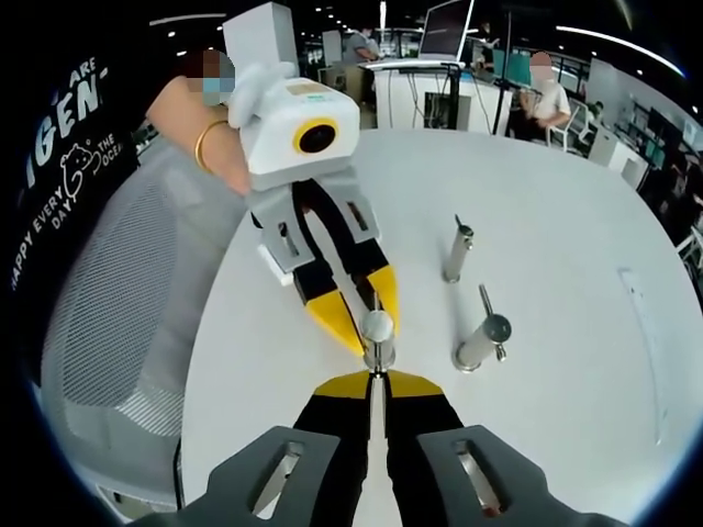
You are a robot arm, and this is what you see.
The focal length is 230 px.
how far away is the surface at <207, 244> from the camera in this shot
About 27.7 cm.
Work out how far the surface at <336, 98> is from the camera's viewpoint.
About 10.4 cm.
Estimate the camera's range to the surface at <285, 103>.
About 9.2 cm.
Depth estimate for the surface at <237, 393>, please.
About 15.9 cm.
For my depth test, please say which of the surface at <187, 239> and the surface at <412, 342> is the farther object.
The surface at <187, 239>.
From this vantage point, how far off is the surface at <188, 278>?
About 25.4 cm.
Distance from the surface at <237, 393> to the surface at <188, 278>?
About 19.0 cm.
